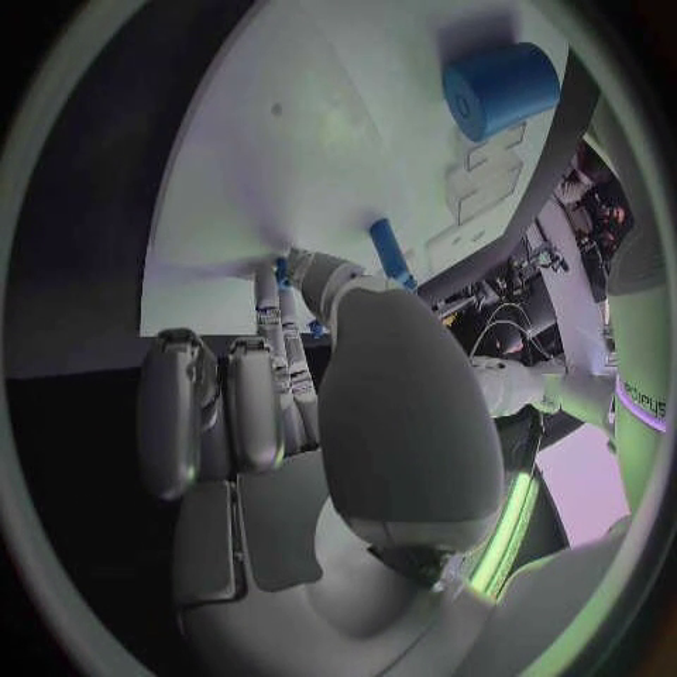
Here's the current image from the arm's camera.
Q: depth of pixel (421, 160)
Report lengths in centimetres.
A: 9.3cm.
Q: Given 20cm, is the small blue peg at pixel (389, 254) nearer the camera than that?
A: Yes.
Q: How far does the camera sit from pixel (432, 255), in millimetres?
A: 223mm.
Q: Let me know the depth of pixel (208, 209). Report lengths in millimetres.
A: 73mm.
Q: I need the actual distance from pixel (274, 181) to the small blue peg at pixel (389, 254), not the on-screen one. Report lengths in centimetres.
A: 8.1cm.
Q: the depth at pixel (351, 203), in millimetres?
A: 111mm.
